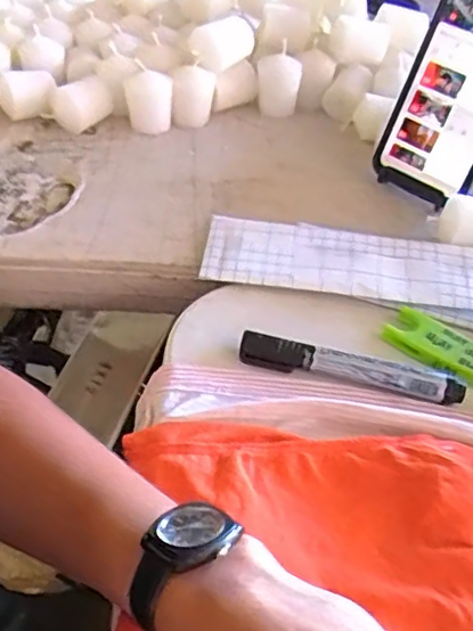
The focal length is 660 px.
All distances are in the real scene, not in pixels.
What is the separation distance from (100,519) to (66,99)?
404 mm

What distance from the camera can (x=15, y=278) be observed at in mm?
464

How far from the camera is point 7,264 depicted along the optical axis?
0.459 meters

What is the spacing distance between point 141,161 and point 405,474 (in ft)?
1.077

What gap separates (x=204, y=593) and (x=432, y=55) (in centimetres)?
42.5

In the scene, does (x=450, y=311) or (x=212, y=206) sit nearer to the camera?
(x=450, y=311)

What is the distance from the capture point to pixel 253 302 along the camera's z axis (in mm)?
443

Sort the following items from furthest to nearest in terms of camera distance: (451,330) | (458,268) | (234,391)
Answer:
(458,268) → (451,330) → (234,391)

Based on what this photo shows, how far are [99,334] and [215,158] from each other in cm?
52.8

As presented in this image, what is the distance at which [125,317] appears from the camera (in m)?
0.995

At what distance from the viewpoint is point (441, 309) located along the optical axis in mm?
444

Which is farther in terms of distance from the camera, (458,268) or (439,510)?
(458,268)

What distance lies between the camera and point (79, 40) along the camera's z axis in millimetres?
619

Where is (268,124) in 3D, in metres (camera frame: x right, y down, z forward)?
(0.028, -0.167, 0.593)

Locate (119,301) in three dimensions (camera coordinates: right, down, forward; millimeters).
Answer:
(-85, -10, 483)

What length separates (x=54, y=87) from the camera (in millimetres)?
569

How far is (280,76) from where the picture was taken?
1.981 feet

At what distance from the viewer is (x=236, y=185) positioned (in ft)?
1.726

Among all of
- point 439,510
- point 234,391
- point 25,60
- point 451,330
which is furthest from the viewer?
point 25,60

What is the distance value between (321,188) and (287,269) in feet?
0.359

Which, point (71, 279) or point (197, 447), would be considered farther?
point (71, 279)

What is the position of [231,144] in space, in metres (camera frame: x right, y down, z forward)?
(-0.004, -0.144, 0.568)

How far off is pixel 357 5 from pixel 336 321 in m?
0.330
